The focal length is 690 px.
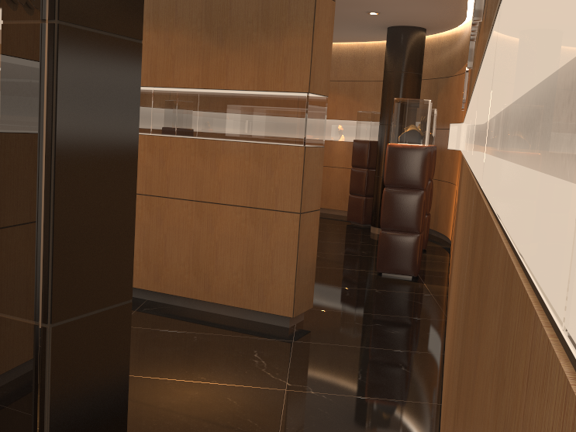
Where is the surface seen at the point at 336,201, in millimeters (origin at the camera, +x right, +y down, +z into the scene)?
(958, -289, 13557)

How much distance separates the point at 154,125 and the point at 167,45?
2.19ft

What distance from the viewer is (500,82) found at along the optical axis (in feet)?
3.93

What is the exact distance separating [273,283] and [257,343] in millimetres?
587

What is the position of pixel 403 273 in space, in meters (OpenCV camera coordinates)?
(1.30, 0.65, 7.78)

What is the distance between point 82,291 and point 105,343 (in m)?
0.23

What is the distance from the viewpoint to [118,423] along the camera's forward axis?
93.5 inches

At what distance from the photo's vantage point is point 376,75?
42.2ft

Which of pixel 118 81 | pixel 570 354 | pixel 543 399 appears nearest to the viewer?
pixel 570 354

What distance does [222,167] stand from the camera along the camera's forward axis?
18.3 feet

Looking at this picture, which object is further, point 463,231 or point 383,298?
point 383,298

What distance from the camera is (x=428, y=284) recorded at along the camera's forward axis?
758cm

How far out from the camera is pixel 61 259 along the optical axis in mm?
2026

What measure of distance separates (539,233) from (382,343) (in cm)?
488

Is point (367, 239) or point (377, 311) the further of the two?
point (367, 239)

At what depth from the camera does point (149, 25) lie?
5741 millimetres

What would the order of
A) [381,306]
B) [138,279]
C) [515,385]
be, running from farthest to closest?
[381,306] > [138,279] > [515,385]

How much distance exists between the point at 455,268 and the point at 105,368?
2156 millimetres

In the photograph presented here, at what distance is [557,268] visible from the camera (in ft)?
1.31

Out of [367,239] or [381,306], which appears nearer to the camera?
[381,306]

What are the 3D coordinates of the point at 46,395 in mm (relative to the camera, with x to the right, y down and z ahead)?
(-727, 541, 2042)

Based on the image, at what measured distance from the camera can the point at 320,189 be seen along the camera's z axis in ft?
18.5

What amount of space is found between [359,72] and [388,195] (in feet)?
19.4
